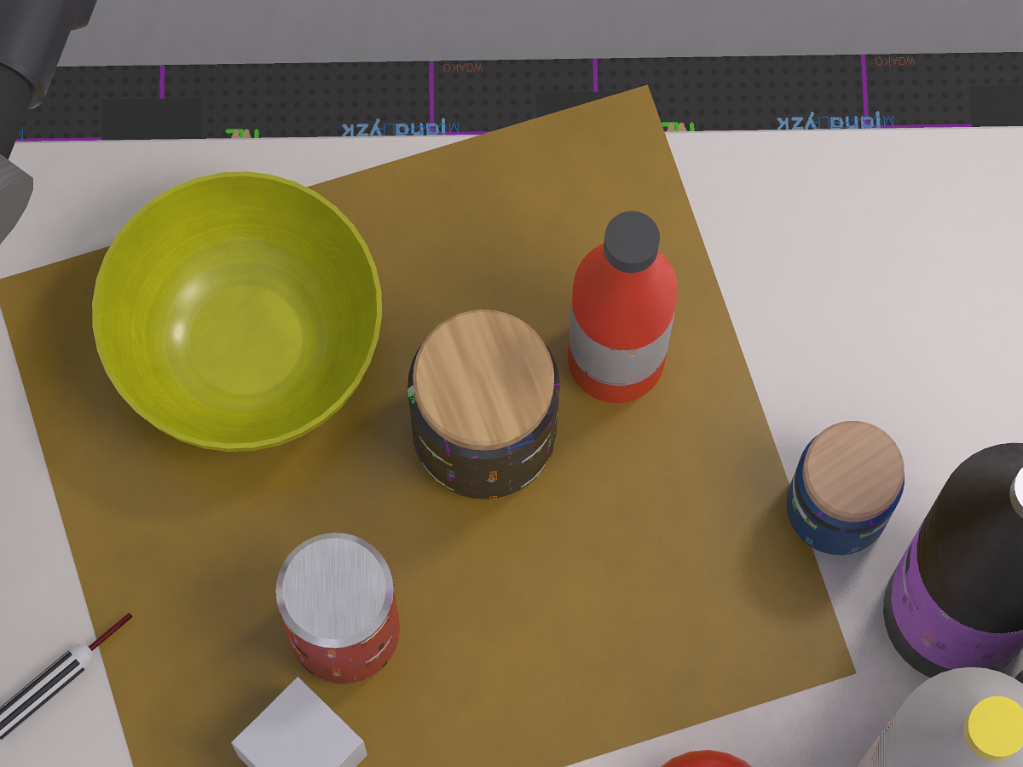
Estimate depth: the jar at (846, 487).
1.78 metres.
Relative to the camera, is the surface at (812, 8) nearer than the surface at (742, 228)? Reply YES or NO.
NO.
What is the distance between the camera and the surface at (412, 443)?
1.88 metres.
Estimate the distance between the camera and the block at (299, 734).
1.78 metres.
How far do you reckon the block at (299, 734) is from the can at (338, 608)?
0.09 metres.
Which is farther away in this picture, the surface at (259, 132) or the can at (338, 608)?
The surface at (259, 132).
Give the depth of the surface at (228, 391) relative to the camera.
1.89 metres.
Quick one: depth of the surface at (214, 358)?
1.89 metres.
